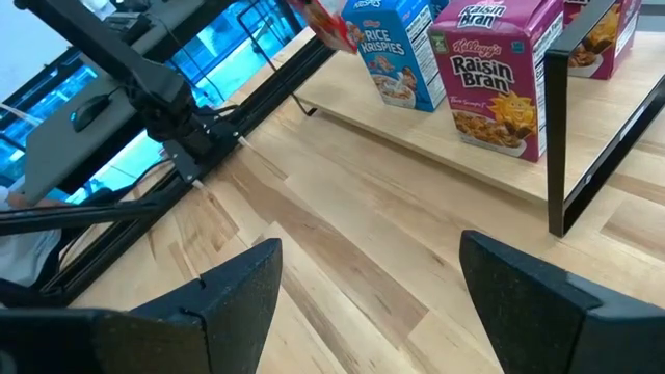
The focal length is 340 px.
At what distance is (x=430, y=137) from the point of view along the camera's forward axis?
35.6 centimetres

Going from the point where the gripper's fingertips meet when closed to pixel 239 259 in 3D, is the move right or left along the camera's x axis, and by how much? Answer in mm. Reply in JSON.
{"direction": "left", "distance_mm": 35}

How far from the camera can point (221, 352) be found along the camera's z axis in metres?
0.066

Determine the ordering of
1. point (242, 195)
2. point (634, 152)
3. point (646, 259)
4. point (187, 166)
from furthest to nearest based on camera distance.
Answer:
point (187, 166) → point (242, 195) → point (634, 152) → point (646, 259)

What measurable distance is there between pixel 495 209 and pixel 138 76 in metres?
0.496

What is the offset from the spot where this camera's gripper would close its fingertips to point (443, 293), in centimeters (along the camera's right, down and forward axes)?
(8.5, 7.7, 19.6)

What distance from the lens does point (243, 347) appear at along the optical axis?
7.6cm

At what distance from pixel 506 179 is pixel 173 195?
53.4cm

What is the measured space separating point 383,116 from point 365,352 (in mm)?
260

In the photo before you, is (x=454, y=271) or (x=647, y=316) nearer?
(x=647, y=316)

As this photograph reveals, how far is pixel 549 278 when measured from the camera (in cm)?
7.0

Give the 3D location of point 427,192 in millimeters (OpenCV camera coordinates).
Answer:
(100, 5, 375)

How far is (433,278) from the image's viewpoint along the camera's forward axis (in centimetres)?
31.6

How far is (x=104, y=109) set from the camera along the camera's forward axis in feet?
2.956

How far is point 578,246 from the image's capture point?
0.278 m

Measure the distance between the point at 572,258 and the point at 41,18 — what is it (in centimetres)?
63.9

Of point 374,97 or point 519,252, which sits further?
point 374,97

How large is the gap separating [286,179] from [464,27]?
1.126 ft

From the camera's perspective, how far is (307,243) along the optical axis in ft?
1.351

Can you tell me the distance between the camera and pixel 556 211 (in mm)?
256

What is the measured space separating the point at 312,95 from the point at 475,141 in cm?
27.8

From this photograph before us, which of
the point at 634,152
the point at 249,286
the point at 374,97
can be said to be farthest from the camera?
the point at 374,97

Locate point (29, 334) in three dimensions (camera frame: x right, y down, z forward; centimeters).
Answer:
(-3.3, 1.6, 3.6)

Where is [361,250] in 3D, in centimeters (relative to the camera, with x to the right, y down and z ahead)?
(2.6, 6.9, 37.1)

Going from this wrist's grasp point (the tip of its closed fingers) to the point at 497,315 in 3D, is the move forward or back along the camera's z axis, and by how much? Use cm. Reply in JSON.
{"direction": "back", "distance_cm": 2.6}

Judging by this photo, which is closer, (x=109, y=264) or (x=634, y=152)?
(x=634, y=152)

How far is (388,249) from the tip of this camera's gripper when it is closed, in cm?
25.5
